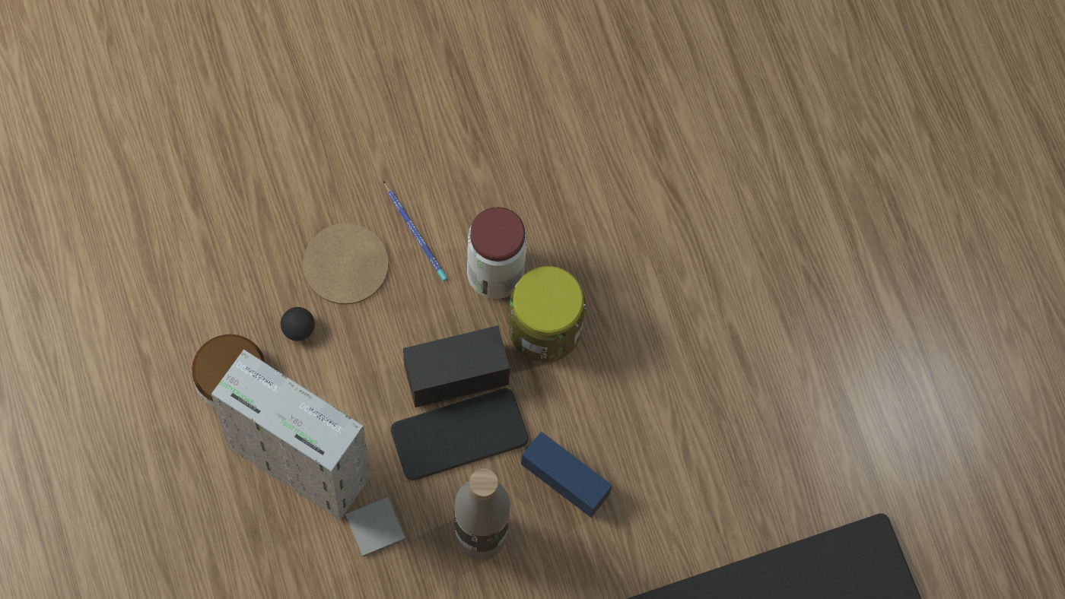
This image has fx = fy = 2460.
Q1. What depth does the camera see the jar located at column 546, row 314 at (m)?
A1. 2.78

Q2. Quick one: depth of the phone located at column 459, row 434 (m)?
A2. 2.84

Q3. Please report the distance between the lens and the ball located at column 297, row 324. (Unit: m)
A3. 2.84

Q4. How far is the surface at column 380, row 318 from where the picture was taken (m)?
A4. 2.89

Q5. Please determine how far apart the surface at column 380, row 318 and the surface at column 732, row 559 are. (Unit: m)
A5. 0.50

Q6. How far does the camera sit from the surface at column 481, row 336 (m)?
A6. 2.82

